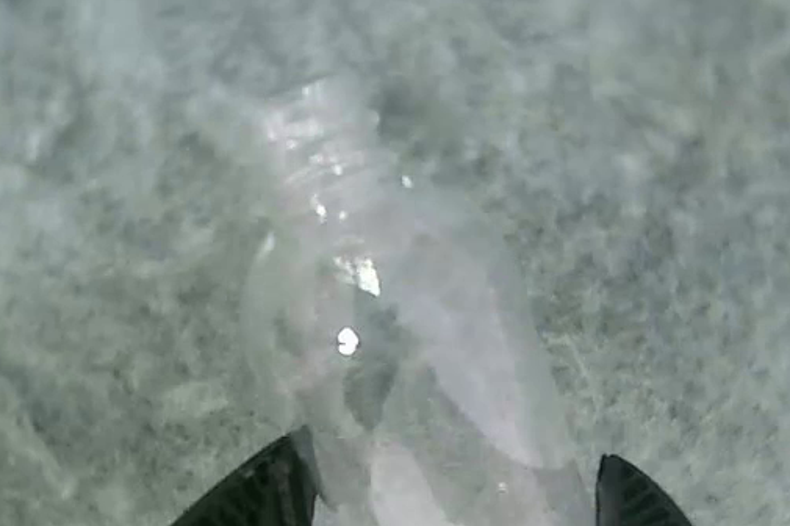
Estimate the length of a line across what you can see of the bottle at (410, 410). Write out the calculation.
Actual size: about 4.9 cm
Edges: (312, 445), (548, 363)
Size in the image = sqrt((548 - 312)^2 + (445 - 363)^2) = 250 px
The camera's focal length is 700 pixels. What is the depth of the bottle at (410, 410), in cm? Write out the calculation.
Depth = focal length * actual size / size in the image = 700 * 4.9 / 250 = 13.7 cm
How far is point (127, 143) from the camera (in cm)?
11.4
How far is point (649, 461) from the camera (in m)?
0.153
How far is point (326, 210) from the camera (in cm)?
12.3
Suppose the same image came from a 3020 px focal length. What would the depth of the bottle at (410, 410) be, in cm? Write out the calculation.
Depth = focal length * actual size / size in the image = 3020 * 4.9 / 250 = 59.2 cm
